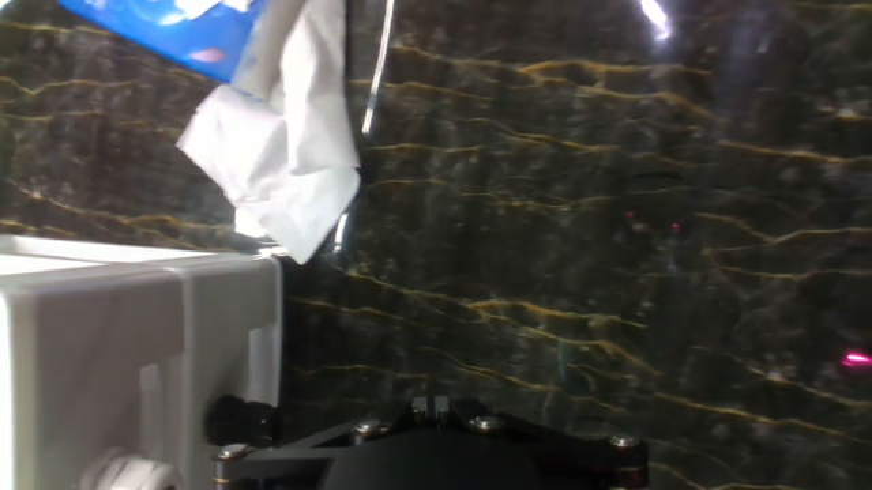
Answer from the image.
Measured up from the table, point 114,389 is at one hundred fifty-one millimetres.
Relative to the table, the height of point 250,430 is eighty-four millimetres.
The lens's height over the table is three hundred seventy-four millimetres.
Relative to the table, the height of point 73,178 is zero millimetres.
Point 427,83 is zero millimetres above the table.
